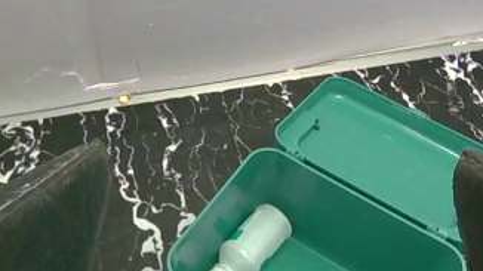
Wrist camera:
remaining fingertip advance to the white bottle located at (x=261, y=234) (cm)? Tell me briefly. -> Around 17.6 cm to go.
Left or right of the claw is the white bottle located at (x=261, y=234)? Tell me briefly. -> Should be left.
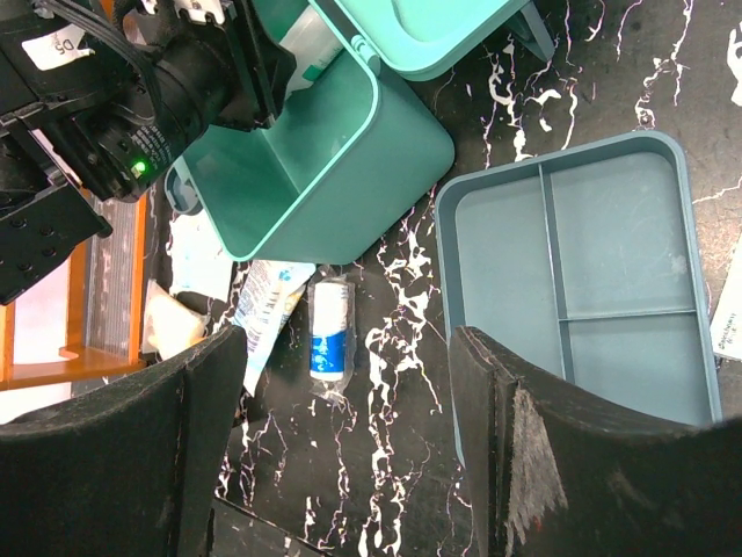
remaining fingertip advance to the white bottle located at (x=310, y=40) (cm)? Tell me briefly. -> Around 33.0 cm to go.
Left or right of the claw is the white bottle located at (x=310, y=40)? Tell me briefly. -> Should be left.
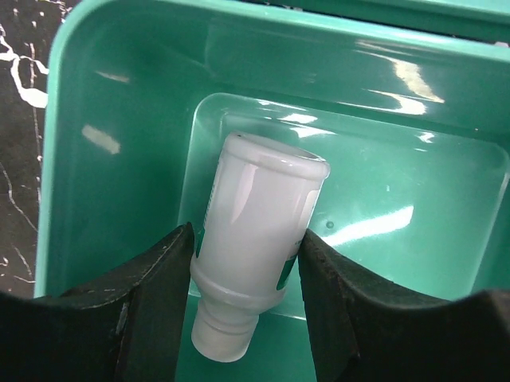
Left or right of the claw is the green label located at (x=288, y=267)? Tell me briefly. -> Should be right.
